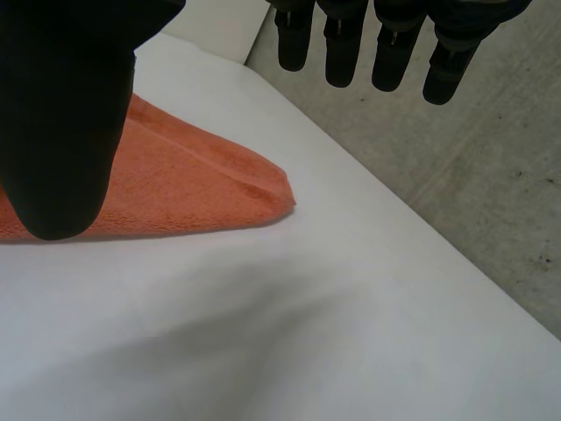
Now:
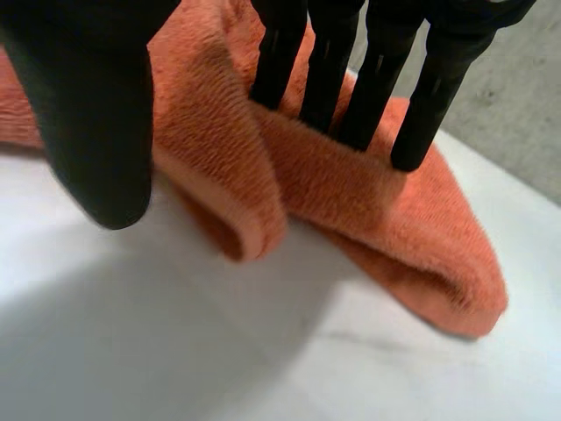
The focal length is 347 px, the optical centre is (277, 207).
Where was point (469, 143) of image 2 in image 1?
[522, 304]
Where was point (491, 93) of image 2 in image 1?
[548, 261]
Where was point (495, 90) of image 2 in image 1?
[553, 260]
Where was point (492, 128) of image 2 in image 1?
[548, 295]
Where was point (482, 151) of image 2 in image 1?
[536, 315]
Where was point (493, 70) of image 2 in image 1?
[552, 241]
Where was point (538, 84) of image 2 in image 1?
out of view
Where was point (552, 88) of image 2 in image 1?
out of view
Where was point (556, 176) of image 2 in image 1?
out of view
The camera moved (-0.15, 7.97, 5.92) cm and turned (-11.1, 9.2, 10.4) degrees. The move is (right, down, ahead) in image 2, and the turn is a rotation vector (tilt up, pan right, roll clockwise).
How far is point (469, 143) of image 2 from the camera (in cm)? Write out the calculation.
Match in image 1: (522, 304)
Lens distortion: small
With the camera's turn undone = (522, 304) rotated by (11.1, -9.2, -10.4) degrees = (448, 194)
Shift in y = 194 - 143 = 51 px
Pixels from centre = 194 - 207 = -13 px
Depth = (focal length · move down - pixels from centre · move ahead) / shift = (347 · 7.97 - (-13) · 5.92) / 51 = (2765.59 - (-76.96)) / 51 = 2842.55 / 51 = 55.7 cm
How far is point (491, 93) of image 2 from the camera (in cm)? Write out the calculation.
Match in image 1: (548, 261)
Lens distortion: small
With the camera's turn undone = (548, 261) rotated by (11.1, -9.2, -10.4) degrees = (467, 152)
Shift in y = 152 - 93 = 59 px
Pixels from centre = 152 - 207 = -55 px
Depth = (focal length · move down - pixels from centre · move ahead) / shift = (347 · 7.97 - (-55) · 5.92) / 59 = (2765.59 - (-325.6)) / 59 = 3091.19 / 59 = 52.4 cm
